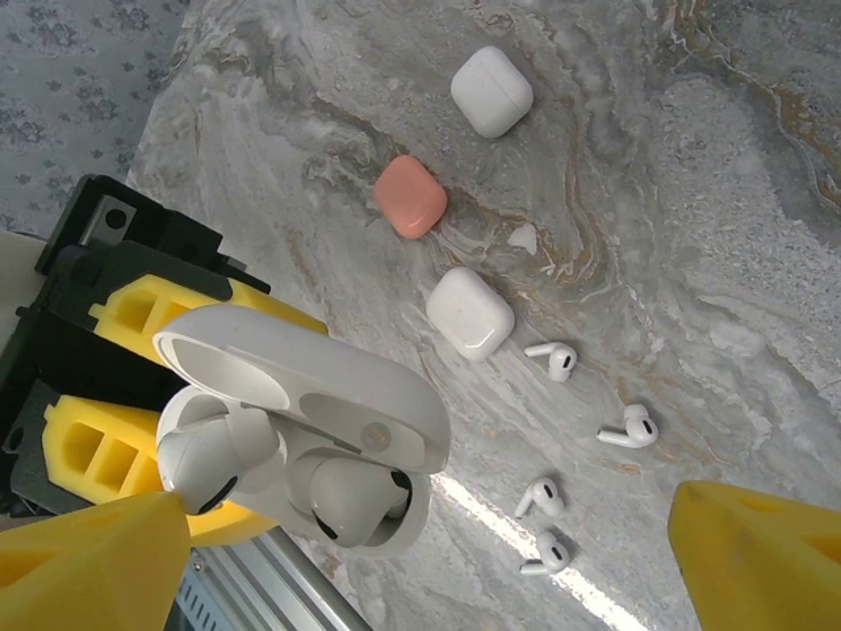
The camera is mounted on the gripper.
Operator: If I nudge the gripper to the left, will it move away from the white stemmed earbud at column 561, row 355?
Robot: yes
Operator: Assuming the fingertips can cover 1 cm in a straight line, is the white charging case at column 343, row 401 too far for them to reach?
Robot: yes
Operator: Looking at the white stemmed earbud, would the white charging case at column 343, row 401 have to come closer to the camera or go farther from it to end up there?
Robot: farther
